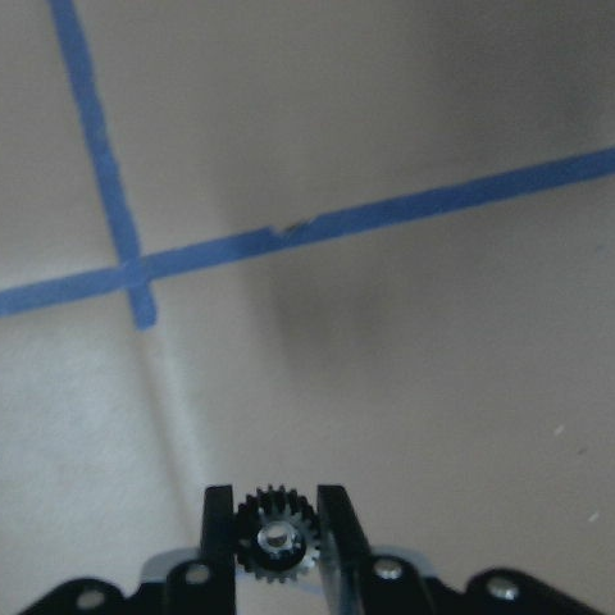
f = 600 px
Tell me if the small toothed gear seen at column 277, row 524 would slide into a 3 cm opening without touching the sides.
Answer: Yes
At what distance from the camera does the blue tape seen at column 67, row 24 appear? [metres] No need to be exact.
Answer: Around 0.21 m
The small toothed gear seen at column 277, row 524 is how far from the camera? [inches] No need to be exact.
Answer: Around 5 in
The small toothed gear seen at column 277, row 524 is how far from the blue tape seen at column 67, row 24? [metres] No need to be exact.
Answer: Around 0.18 m
